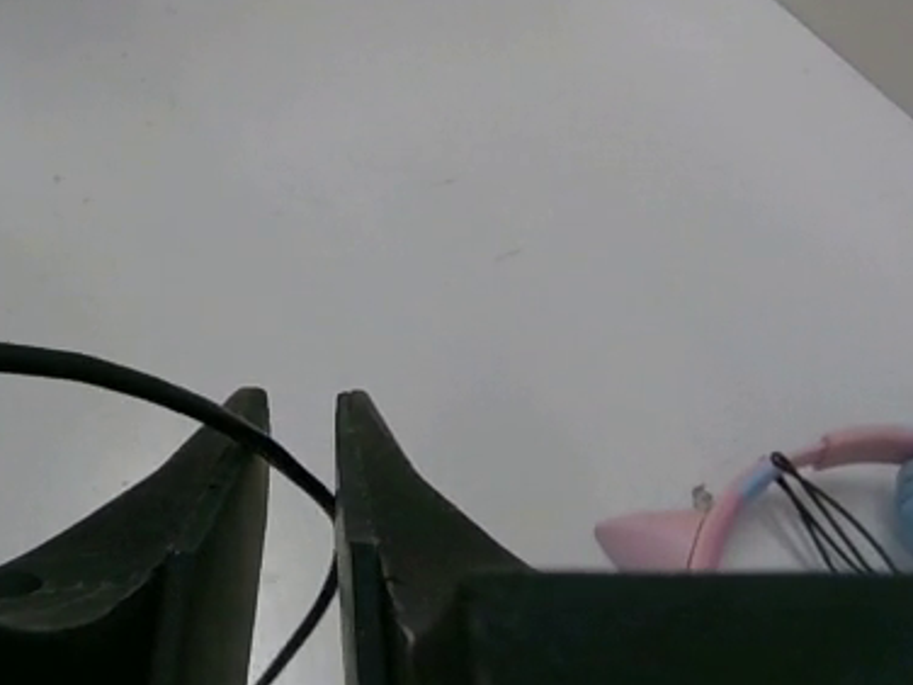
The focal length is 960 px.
In gripper-forward terms, how far away is the cat ear from the tips, in inches? Format: JSON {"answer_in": 4.1}
how far left or right do the fingers have to go to be in line with the cat ear
[inches] Format: JSON Use signs: + is right. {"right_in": 5.7}
